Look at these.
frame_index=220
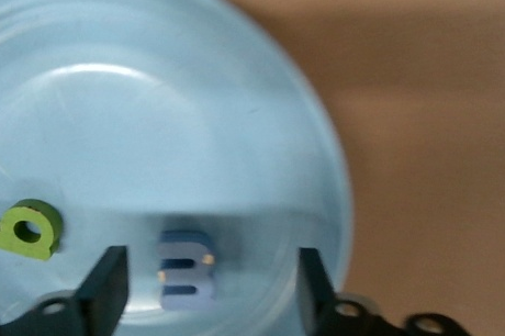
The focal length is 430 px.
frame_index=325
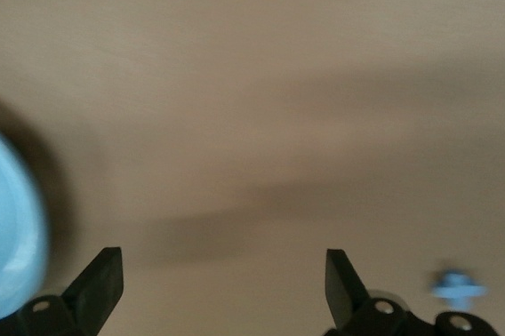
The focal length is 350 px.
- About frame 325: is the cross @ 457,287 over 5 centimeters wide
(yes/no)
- No.
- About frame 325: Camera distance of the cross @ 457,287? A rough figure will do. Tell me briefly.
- Close to 24 centimeters.
